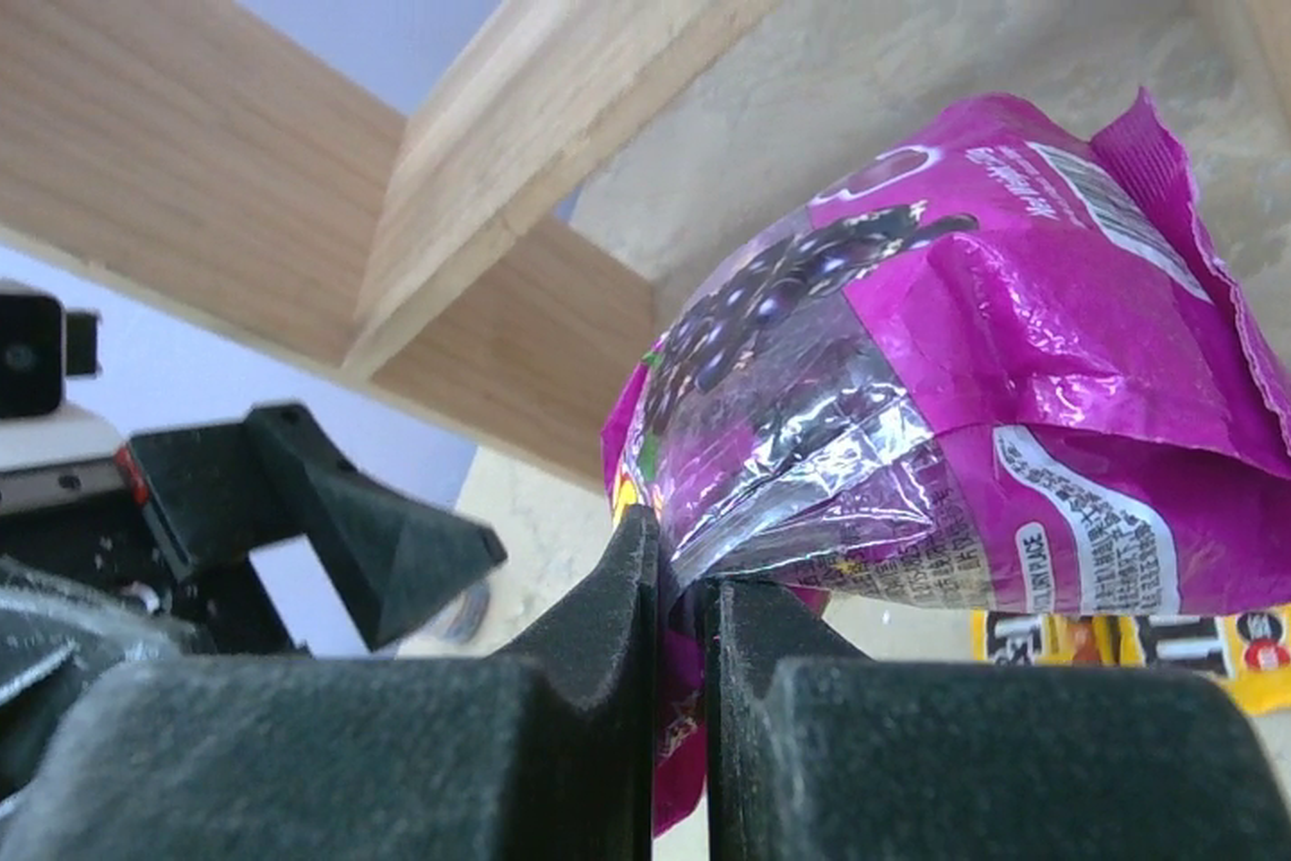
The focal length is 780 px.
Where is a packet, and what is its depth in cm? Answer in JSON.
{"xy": [1015, 637], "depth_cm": 30.0}
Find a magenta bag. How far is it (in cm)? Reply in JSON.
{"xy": [963, 411], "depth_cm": 10.5}
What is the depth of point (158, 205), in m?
0.34
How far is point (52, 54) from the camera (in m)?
0.34
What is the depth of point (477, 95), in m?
0.39
